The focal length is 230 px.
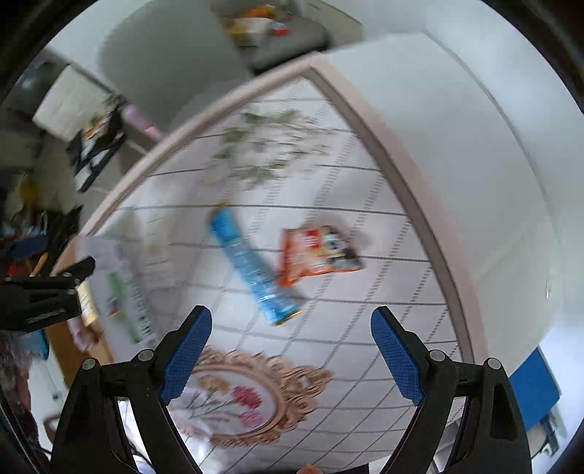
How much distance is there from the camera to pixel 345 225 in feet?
0.890

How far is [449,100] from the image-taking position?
246 mm

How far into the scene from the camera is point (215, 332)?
0.294 m

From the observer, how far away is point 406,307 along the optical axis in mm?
257

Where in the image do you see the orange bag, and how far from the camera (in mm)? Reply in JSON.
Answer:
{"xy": [316, 253], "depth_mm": 229}

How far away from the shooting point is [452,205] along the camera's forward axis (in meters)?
0.248

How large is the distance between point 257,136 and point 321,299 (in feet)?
0.784

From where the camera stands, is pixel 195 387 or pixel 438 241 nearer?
pixel 438 241

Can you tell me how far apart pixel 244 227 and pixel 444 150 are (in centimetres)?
31.1

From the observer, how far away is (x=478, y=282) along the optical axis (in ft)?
0.782

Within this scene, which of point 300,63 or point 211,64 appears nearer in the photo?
point 300,63

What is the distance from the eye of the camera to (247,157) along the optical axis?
0.293 m

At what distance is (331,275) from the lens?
0.272 m

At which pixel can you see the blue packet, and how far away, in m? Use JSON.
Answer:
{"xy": [252, 264], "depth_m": 0.269}

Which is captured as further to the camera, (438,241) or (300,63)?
(300,63)

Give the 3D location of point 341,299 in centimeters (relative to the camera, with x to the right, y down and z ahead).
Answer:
(6.3, 6.5, 27.0)

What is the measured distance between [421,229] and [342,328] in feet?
0.536

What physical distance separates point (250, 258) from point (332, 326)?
13.3 cm

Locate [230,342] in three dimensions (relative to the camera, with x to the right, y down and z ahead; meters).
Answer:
(-0.084, 0.135, 0.291)

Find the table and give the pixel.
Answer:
(365, 328)
